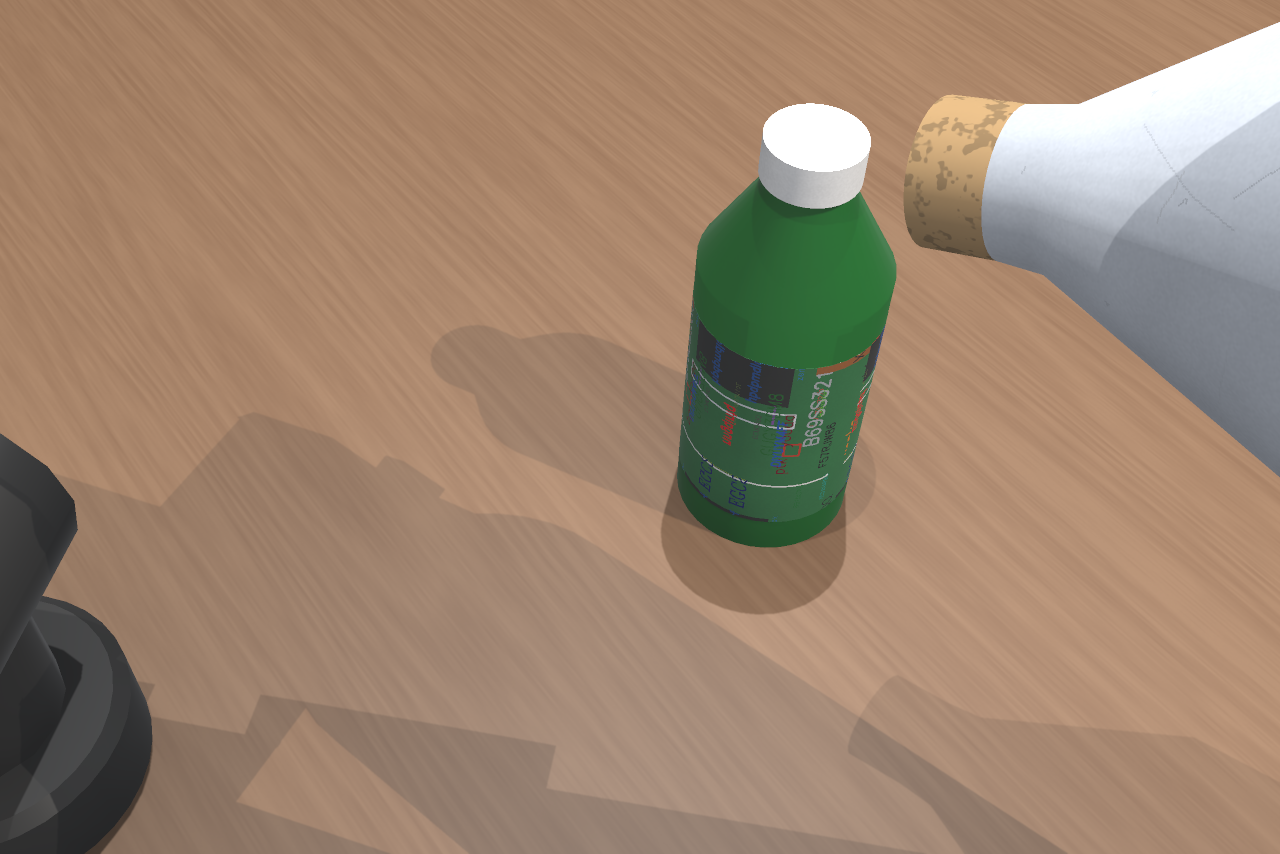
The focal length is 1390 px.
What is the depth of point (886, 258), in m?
0.412
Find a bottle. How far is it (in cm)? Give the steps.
Position in the image: (784, 335)
Edge pixels: (692, 303), (879, 346)
Size in the image = √((879 − 692)² + (346 − 303)²) = 192 px
Actual size ≈ 5.8 cm
Distance from the camera = focal length × actual size ÷ size in the image = 1390 × 5.8 ÷ 192 = 42.0 cm
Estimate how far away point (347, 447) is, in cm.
50.5
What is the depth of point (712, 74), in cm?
65.9
